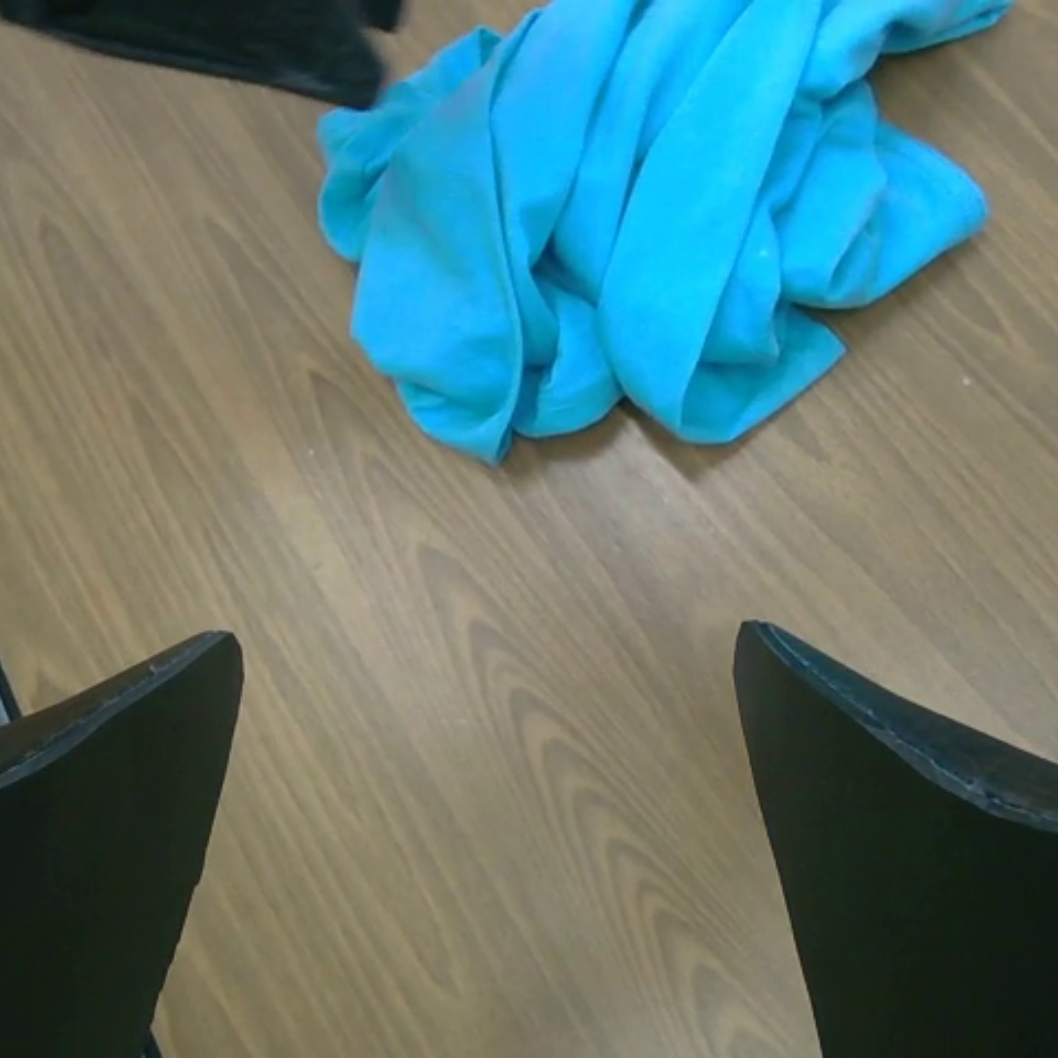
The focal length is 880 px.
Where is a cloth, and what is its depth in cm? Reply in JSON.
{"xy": [596, 210], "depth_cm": 27.4}
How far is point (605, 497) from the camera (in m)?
0.317
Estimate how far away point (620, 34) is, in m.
0.276
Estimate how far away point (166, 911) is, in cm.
11.7
